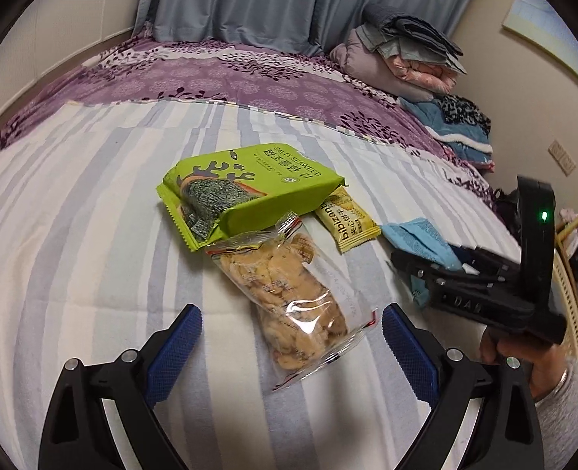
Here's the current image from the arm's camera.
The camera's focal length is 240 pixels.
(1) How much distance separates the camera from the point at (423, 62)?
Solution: 81.6cm.
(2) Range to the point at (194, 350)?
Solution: 12.1cm.
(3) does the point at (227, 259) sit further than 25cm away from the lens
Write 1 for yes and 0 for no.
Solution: 0
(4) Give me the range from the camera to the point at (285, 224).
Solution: 16.8cm.
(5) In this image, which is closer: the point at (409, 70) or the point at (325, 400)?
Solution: The point at (325, 400).
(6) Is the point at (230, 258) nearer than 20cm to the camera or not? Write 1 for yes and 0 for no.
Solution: 1
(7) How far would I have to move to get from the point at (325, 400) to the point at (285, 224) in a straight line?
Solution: 12.5cm.
